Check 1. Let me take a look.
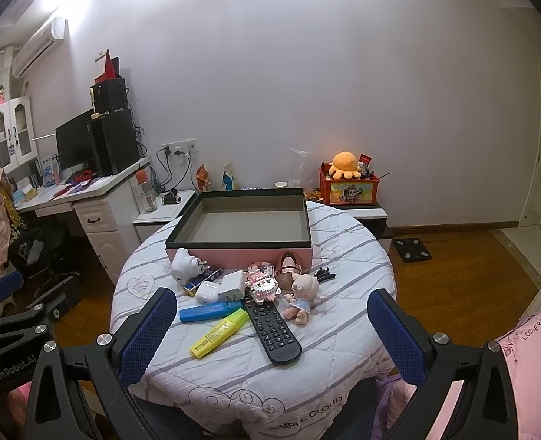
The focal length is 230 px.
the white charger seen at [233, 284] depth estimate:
35.2 cm
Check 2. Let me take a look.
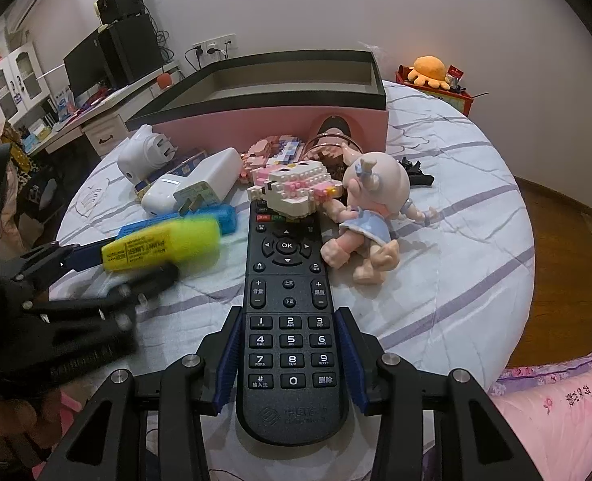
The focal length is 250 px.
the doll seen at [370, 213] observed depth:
12.7 cm
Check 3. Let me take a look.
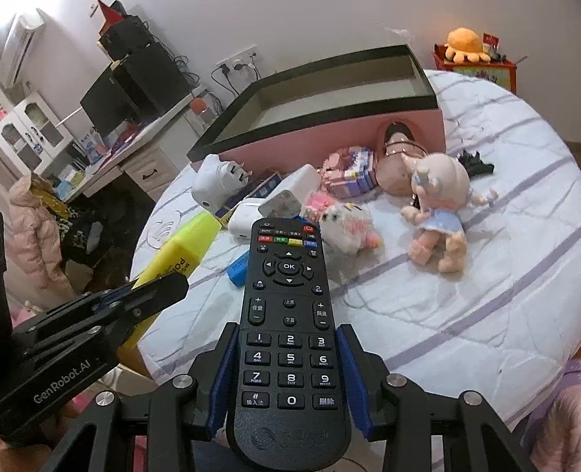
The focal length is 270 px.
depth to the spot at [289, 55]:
106.7 cm
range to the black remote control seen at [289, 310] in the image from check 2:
10.9 cm
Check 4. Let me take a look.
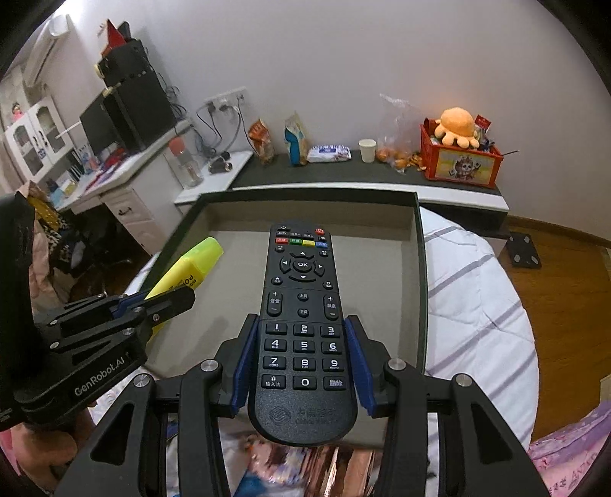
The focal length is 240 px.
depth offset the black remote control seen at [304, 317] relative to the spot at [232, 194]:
-17.8 cm
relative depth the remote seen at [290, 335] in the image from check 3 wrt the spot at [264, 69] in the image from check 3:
-104.4 cm
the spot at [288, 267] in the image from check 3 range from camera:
13.7 cm
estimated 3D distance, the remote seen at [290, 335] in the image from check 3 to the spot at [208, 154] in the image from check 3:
25.2 cm
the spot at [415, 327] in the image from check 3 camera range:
12.9 cm
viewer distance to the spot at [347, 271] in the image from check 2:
13.5 cm
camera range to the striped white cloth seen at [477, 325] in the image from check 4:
17.5 cm
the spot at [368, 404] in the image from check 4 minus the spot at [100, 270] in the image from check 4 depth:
-124.0 cm
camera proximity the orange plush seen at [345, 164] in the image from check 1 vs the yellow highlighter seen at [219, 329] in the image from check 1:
the yellow highlighter
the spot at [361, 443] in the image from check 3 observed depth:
10.2 cm
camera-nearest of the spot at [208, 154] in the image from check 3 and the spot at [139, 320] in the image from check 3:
the spot at [139, 320] in the image from check 3
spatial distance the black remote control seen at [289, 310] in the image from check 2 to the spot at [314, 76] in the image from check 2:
38.1 cm
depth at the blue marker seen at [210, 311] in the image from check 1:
32.4 cm
